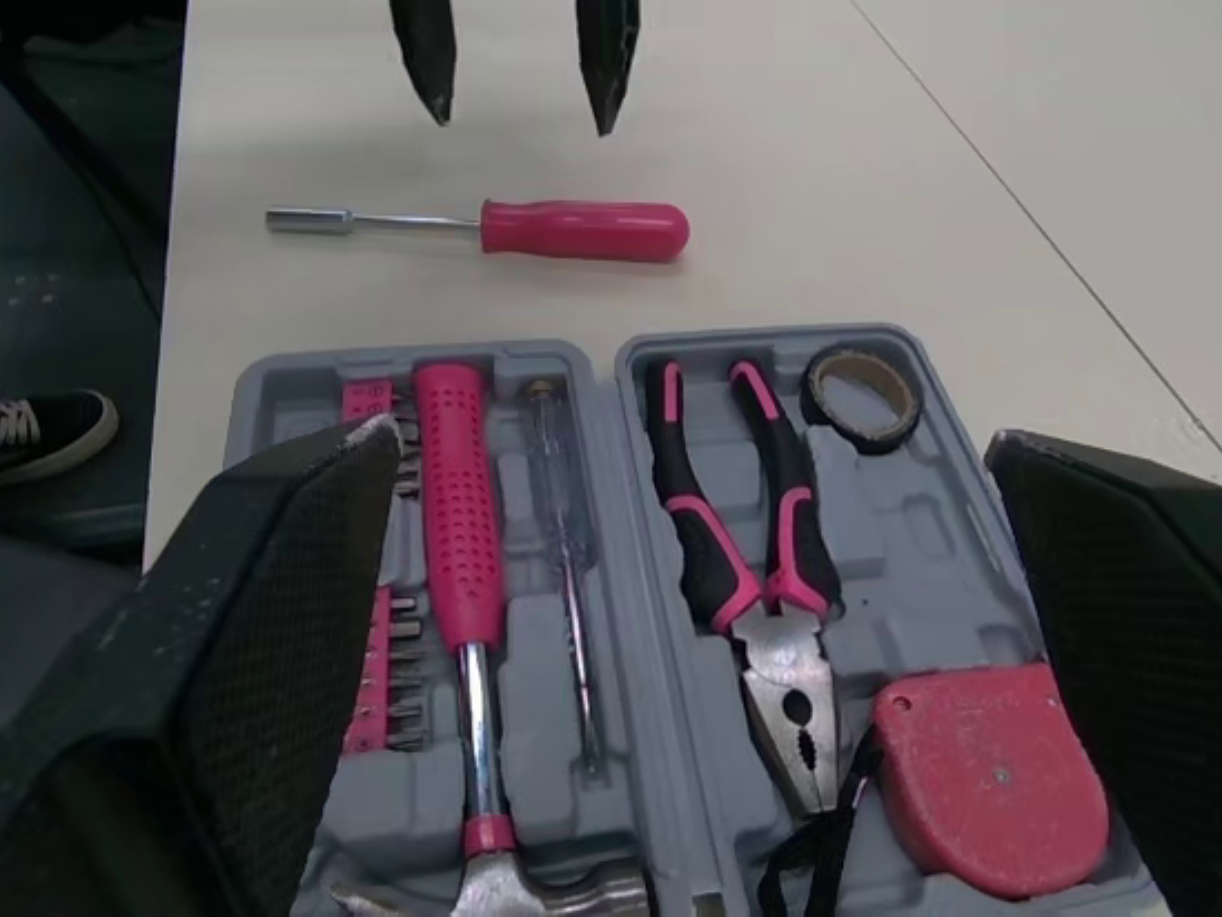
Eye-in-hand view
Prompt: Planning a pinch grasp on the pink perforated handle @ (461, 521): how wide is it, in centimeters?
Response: 2.1

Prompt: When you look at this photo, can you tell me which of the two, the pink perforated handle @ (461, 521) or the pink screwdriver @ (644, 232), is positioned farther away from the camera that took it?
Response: pink screwdriver

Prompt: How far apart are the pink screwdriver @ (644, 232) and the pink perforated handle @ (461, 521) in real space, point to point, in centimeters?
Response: 15.4

